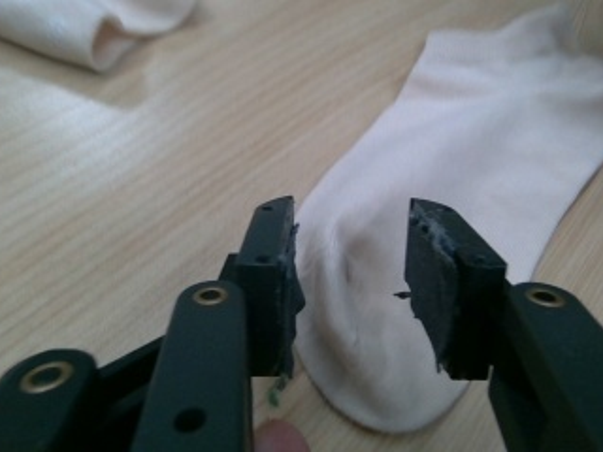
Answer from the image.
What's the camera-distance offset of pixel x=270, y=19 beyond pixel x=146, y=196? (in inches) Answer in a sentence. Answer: The front-to-back separation from pixel x=146, y=196 back to pixel x=270, y=19 is 2.4 inches.
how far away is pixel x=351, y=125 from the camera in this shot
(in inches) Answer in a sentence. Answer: The camera's distance to pixel x=351, y=125 comes out to 6.4 inches.
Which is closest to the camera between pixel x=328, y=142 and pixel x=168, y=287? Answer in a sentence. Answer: Between pixel x=168, y=287 and pixel x=328, y=142, the nearer to the camera turns out to be pixel x=168, y=287.
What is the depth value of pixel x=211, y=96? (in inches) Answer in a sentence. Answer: Pixel x=211, y=96 has a depth from the camera of 6.6 inches.
